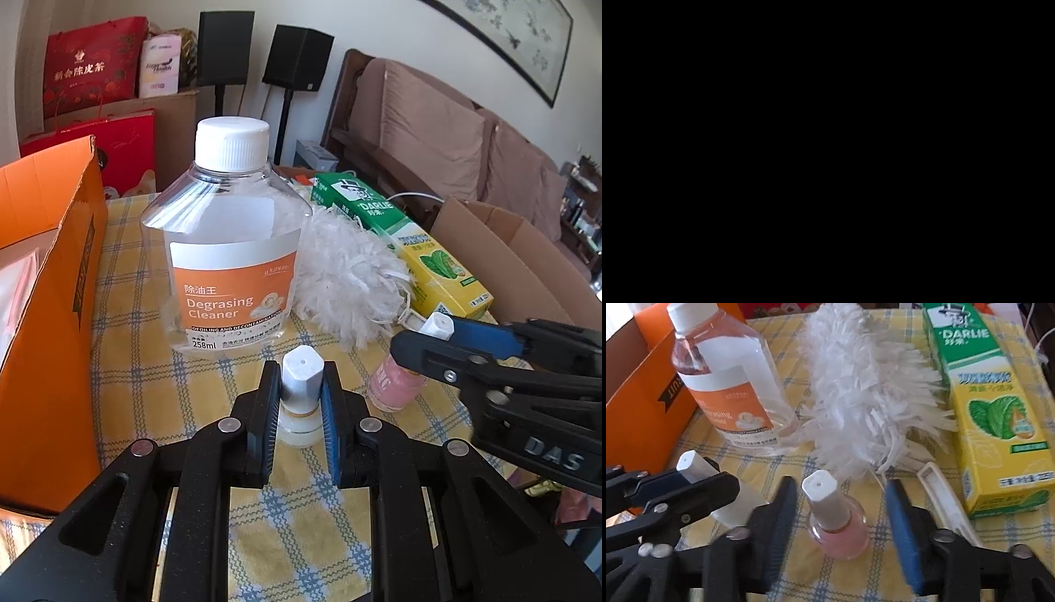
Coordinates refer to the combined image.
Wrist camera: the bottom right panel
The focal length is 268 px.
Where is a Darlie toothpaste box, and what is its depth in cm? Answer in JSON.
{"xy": [992, 404], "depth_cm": 15.5}
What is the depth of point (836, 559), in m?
0.145
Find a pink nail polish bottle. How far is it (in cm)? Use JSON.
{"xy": [837, 528], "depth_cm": 11.8}
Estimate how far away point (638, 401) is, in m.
0.174
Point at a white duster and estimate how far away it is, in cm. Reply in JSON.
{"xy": [870, 395], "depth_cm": 15.5}
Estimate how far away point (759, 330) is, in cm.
36.4
